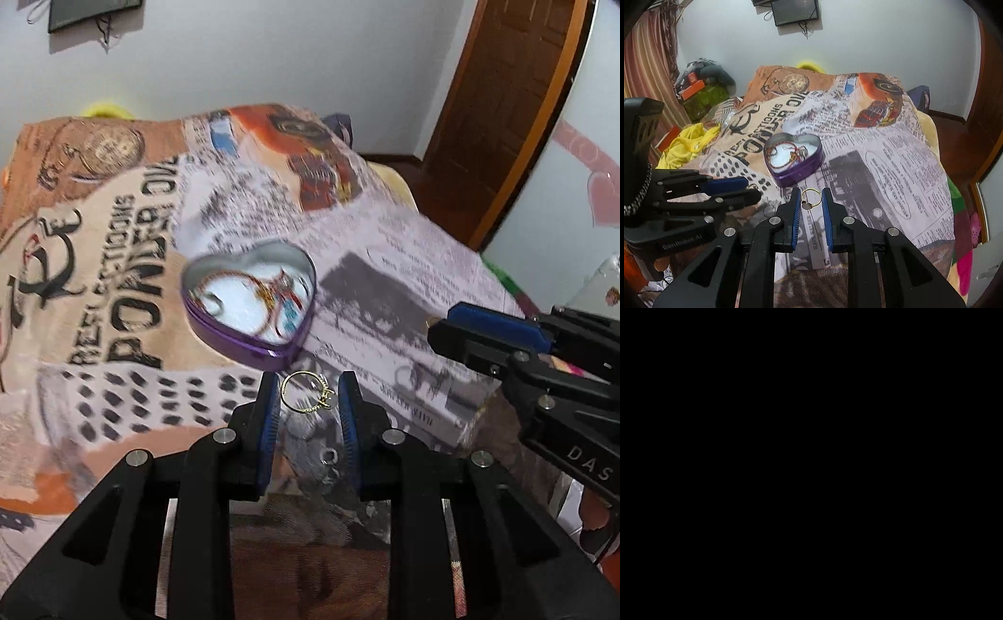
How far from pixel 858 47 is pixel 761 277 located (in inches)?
58.06

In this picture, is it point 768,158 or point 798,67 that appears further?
point 798,67

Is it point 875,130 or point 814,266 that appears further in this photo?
point 875,130

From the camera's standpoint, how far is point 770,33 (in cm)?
100.0

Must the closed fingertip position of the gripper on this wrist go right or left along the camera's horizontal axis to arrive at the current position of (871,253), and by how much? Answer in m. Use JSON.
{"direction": "right", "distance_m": 0.027}

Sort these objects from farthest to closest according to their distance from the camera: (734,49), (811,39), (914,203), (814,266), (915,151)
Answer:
(734,49)
(811,39)
(915,151)
(914,203)
(814,266)

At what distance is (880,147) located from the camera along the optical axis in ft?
0.789

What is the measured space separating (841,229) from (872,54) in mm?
1458

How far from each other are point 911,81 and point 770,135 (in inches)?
60.12

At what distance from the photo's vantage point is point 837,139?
0.280 m

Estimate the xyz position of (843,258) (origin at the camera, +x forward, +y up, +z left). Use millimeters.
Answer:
(123, -107, -37)

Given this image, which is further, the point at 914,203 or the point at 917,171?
the point at 917,171

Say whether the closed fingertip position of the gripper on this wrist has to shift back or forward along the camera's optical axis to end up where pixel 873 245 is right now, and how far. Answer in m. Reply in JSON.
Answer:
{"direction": "back", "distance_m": 0.070}

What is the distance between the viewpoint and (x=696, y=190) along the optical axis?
124 millimetres

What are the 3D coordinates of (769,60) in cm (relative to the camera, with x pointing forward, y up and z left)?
(122.1, 98.0, 39.9)

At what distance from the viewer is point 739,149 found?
0.272 meters

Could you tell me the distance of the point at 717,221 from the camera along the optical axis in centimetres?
8.4

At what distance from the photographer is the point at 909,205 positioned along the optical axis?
0.156 m

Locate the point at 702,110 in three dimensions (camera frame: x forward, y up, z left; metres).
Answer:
(1.238, 0.506, 1.162)

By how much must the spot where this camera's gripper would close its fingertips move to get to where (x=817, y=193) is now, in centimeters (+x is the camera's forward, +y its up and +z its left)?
(7.0, -1.5, -1.1)

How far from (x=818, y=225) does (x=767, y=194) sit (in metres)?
0.093

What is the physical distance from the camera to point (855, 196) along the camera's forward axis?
18.4cm

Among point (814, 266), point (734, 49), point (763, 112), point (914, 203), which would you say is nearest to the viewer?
point (814, 266)

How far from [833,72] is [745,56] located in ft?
3.145

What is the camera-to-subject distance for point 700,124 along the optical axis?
57.3cm

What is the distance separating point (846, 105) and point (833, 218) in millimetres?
345

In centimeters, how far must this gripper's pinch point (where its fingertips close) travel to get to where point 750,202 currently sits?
6.1
